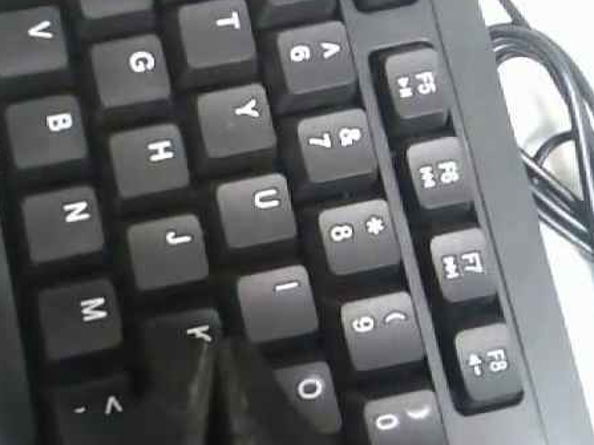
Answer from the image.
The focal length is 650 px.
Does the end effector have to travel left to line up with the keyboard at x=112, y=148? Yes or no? yes
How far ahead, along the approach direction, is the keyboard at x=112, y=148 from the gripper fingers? about 2.9 centimeters
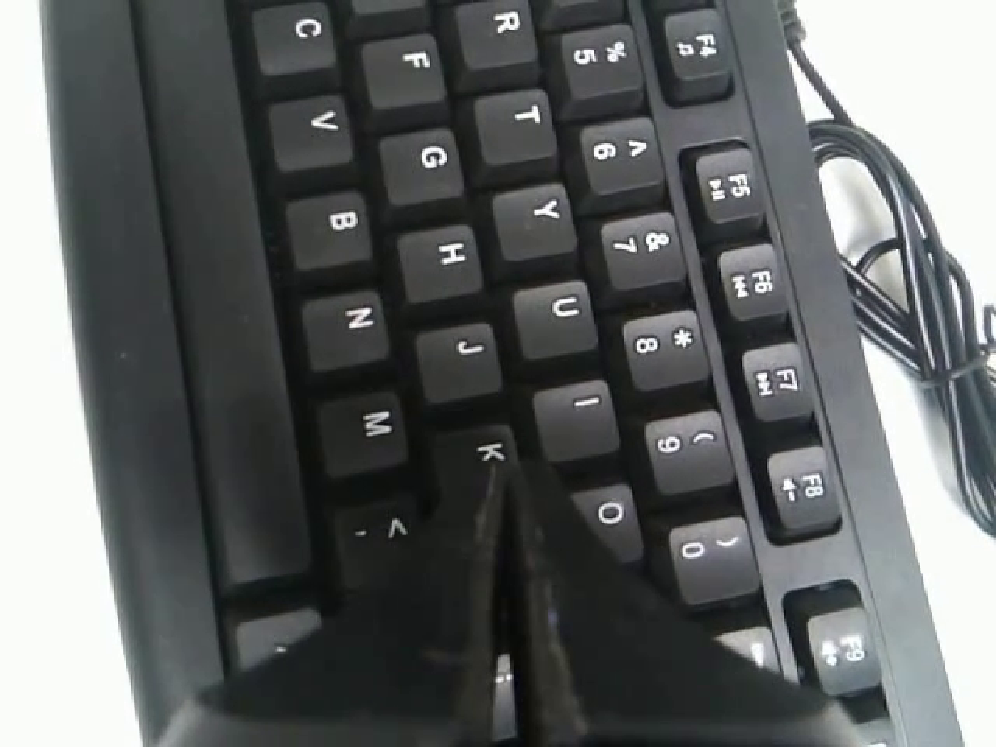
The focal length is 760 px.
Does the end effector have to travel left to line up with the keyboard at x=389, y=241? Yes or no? yes
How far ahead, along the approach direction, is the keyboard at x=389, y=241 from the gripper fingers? about 4.1 centimeters
